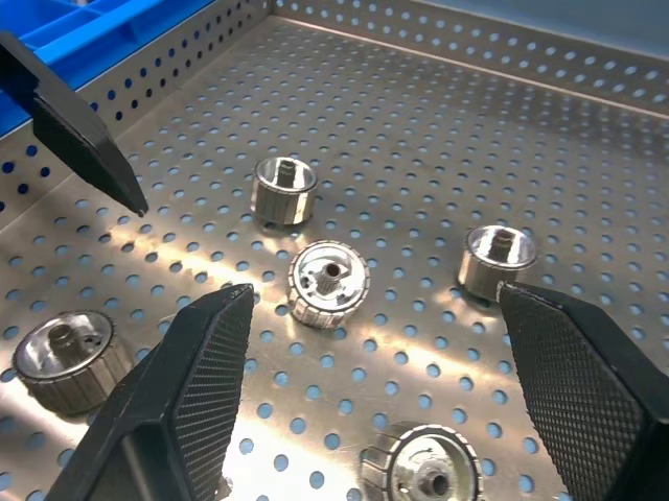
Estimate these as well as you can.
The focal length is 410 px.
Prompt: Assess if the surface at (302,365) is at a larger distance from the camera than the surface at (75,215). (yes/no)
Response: no

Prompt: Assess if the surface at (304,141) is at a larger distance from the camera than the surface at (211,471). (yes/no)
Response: yes

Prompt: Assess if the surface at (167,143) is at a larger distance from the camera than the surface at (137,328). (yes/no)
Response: yes

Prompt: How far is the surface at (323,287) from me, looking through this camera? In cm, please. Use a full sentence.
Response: The picture puts the surface at (323,287) at a depth of 19.7 cm.

